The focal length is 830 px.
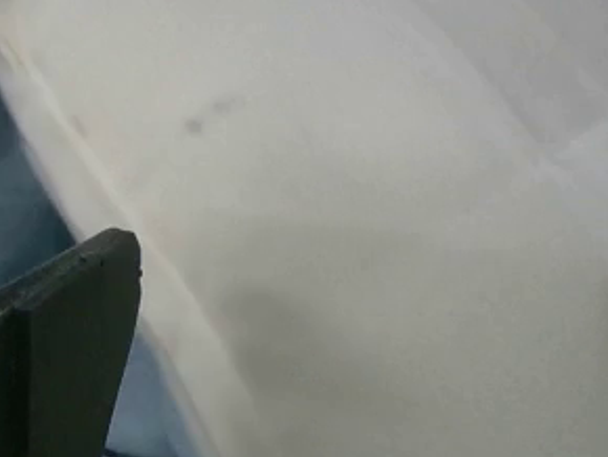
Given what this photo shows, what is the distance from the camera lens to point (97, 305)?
13.3 centimetres

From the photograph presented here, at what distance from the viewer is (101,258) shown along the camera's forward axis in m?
0.135

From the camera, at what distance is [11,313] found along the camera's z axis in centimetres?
10.8

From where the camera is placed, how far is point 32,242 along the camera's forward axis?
40.4 centimetres

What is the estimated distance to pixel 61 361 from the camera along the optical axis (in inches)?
4.73

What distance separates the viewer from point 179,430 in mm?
343

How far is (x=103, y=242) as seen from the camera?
0.469 ft
